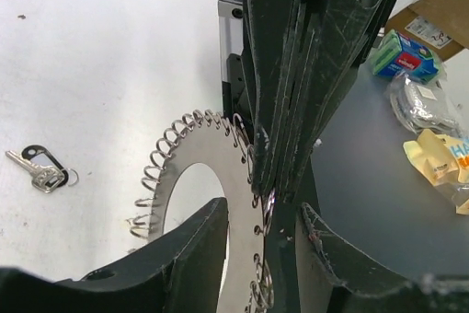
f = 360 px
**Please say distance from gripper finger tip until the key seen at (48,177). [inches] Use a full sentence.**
From the fingertips, the distance to the key seen at (48,177) comes to 10.6 in.

